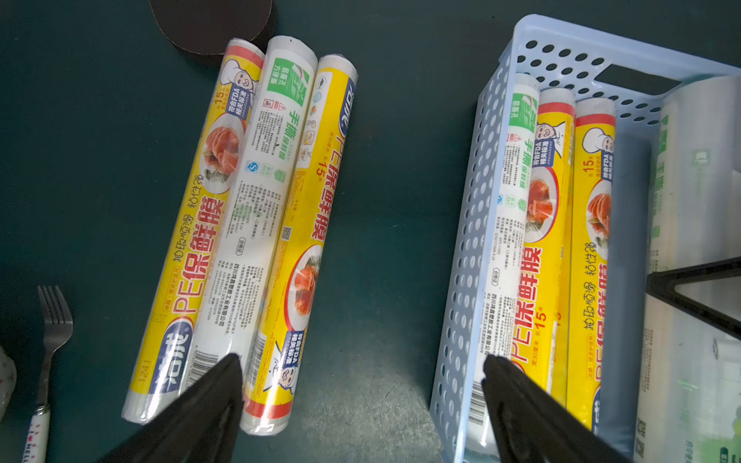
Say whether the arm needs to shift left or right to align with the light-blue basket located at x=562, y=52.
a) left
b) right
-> b
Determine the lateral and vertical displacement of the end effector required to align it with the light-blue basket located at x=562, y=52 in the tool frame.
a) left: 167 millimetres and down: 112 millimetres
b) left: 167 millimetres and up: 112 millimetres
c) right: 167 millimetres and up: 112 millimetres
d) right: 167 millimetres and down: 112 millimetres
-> c
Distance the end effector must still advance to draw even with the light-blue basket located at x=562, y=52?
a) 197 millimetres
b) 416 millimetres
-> a
